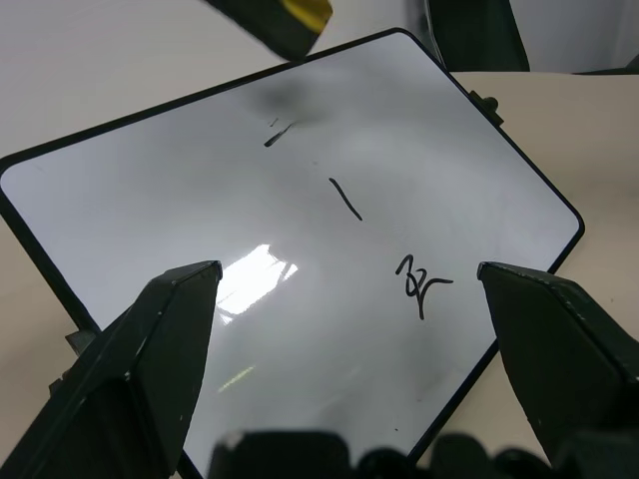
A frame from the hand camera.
From the viewpoint of this photo, pixel (516, 341) is 8.7 cm away.
distance from pixel (251, 213) to pixel (397, 171) is roughly 9.4 cm
For pixel (251, 213) versus pixel (397, 171), the deeper object is pixel (397, 171).
The Euclidean distance from pixel (613, 371) to pixel (74, 246) measures 16.6 cm.
distance from pixel (170, 327) to pixel (449, 77) is roughly 27.7 cm
How much farther pixel (449, 77) is than pixel (613, 371) from the camera: 21.9 cm.
The camera is separated from pixel (170, 327) by 7.1 cm.
